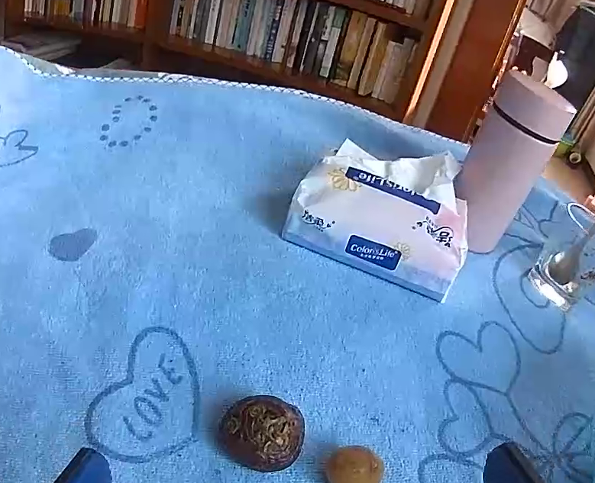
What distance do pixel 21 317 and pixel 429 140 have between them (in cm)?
44.0

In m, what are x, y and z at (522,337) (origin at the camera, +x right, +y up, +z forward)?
(0.173, -0.069, 0.326)

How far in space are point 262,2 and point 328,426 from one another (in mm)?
1274

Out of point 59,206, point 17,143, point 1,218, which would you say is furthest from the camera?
point 17,143

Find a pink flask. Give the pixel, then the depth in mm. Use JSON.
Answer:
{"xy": [512, 160], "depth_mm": 350}

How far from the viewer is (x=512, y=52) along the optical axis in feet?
8.614

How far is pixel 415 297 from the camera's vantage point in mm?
328

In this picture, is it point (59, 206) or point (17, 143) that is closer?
point (59, 206)

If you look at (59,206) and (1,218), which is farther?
(59,206)

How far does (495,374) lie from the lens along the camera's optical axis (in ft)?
0.952

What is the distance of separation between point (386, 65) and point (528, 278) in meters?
0.914

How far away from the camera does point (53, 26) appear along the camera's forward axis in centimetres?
149.6

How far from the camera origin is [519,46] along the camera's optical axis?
2622mm

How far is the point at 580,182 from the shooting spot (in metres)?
3.529

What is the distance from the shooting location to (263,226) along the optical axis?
0.348 m

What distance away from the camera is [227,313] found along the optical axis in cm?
27.5

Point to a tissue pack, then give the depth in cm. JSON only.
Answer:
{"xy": [378, 229], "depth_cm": 31.8}

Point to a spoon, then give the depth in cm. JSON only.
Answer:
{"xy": [569, 263], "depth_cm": 36.4}

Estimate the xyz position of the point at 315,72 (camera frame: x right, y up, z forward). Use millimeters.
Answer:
(51, 480, 1273)

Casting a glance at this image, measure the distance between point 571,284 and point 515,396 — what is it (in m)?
0.149
